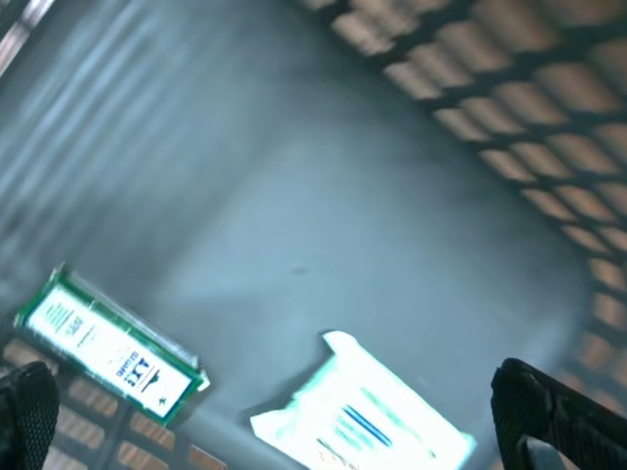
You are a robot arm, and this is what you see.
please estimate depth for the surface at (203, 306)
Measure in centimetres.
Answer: Around 24 centimetres.
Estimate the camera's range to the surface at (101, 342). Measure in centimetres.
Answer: Approximately 20 centimetres.
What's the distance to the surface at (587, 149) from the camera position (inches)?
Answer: Looks like 8 inches.
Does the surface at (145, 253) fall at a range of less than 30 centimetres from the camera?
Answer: Yes.
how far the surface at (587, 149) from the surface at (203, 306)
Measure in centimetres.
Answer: Close to 20 centimetres.
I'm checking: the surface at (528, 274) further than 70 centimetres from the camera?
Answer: No.
